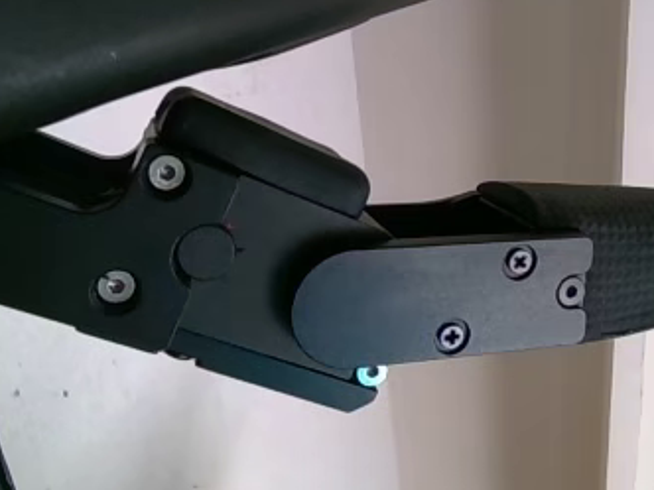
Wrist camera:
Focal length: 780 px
Q: How far away from the viewer does the surface at 44,469 sit?
A: 329 mm
Q: i need the depth for the surface at 359,487
A: 832 mm
Q: what depth is the surface at 438,73 at
A: 700 mm
Q: the surface at 30,477 vs the surface at 432,380, which is further away
A: the surface at 432,380
Q: Give me the range from the camera to the surface at 528,467.
A: 1008 mm
Q: Would you say the surface at 46,418 sits under 260 mm away from the camera?
A: no
